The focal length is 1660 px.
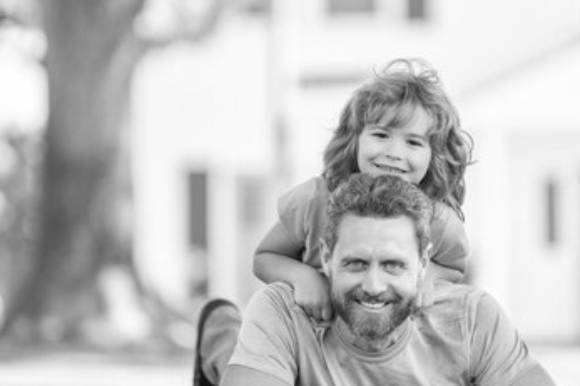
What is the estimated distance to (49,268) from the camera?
18.5 metres

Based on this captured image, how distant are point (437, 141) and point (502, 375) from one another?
1.26 meters

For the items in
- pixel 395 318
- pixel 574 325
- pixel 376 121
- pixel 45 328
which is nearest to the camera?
pixel 395 318

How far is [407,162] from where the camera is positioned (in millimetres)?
6797

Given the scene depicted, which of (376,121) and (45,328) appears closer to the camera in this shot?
(376,121)

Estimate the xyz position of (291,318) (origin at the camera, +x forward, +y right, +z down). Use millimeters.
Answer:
(5997, 6, 454)

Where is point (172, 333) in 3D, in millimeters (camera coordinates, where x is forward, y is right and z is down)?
(18435, -1295, 1556)

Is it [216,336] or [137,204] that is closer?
[216,336]

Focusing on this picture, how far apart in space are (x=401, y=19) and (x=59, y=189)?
20.8 ft

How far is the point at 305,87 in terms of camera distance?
22.8 meters

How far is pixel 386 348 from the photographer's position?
591 cm

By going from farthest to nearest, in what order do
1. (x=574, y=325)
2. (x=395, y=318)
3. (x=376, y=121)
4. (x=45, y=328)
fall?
(x=574, y=325) > (x=45, y=328) > (x=376, y=121) > (x=395, y=318)

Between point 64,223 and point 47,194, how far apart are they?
17.3 inches

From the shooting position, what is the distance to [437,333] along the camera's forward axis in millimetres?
5976

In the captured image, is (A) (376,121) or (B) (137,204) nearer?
(A) (376,121)

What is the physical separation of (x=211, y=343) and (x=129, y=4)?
1183cm

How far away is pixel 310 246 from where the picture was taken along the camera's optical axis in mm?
6669

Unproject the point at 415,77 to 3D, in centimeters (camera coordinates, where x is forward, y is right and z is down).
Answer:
(698, 53, -49)

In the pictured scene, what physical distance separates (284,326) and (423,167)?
1.21m

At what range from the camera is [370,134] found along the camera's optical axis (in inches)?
269

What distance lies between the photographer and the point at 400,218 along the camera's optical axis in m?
5.71

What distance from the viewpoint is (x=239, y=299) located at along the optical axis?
23914 millimetres

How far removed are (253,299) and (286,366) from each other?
0.29m
